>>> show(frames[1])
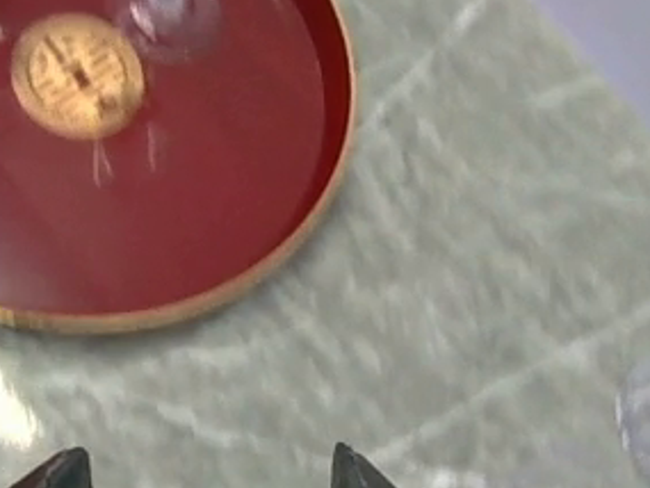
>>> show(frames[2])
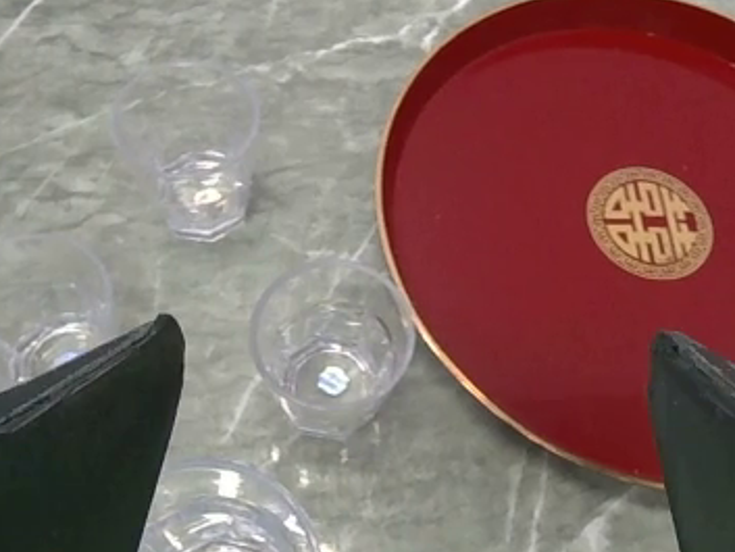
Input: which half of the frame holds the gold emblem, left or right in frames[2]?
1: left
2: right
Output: 2: right
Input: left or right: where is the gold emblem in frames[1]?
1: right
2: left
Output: 2: left
